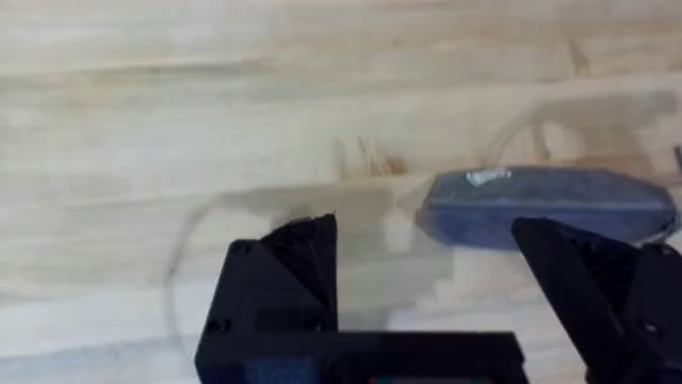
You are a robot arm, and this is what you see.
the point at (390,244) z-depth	16.1 inches.
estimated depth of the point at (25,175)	15.0 inches.
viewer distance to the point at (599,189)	14.0 inches.
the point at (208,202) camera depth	15.5 inches.
